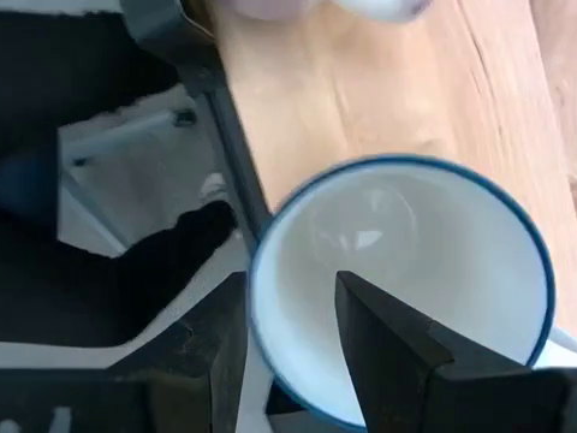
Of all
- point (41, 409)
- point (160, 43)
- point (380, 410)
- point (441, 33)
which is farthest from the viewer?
point (441, 33)

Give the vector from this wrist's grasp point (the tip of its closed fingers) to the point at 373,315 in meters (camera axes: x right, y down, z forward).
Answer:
(0.015, 0.001, -0.029)

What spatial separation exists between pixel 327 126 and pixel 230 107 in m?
0.052

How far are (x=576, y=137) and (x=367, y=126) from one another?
0.317 feet

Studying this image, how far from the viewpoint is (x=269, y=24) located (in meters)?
0.195

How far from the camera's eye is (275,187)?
21.0cm

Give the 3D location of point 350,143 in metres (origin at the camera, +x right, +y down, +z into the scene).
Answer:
(0.031, -0.037, 0.203)

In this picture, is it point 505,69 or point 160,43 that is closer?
point 160,43

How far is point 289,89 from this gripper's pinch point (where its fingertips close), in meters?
0.123

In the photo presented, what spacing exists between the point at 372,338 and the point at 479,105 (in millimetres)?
156

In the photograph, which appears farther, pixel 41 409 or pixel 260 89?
pixel 260 89

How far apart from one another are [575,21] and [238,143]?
16.4 cm

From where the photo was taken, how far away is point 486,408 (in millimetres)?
50

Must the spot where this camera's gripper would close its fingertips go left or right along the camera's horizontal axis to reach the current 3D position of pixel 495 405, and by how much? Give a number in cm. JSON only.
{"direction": "right", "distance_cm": 2.3}

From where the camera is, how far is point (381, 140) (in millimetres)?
201

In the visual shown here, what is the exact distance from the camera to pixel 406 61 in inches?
7.61

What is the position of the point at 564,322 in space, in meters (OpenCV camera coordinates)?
(0.142, 0.055, 0.210)

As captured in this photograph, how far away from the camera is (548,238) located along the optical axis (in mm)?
203

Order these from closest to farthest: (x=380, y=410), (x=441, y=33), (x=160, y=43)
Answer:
(x=380, y=410) → (x=160, y=43) → (x=441, y=33)

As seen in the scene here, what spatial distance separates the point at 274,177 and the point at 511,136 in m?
0.117

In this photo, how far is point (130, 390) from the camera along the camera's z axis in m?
0.033

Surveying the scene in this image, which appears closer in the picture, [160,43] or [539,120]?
[160,43]

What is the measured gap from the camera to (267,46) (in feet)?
0.646

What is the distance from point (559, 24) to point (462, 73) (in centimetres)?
4.4

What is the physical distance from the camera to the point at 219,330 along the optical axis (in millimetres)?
69

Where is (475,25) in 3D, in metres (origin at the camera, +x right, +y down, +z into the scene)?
(0.087, -0.089, 0.188)

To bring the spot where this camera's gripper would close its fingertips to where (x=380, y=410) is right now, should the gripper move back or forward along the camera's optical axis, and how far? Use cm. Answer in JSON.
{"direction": "back", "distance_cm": 3.0}
